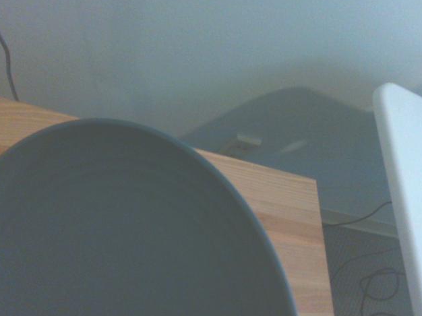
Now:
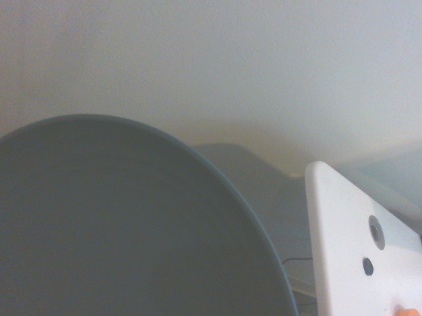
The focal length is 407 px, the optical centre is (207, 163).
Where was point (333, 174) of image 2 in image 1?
[405, 95]
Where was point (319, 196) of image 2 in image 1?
[389, 119]
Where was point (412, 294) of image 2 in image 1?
out of view
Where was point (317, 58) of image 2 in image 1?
out of view
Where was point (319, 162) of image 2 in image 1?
[387, 84]
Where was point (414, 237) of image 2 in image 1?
out of view
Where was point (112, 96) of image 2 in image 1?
[169, 62]
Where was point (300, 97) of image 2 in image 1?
[353, 20]
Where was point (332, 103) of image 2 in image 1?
[391, 19]
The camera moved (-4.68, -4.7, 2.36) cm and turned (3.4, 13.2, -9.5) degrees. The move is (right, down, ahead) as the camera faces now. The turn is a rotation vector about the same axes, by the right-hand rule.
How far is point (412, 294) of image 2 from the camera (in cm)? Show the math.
Same point in image 1: out of view, so can't triangulate
Estimated depth ≈ 81.2 cm
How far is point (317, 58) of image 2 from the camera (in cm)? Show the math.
Same point in image 1: out of view, so can't triangulate
Estimated depth ≈ 58.9 cm
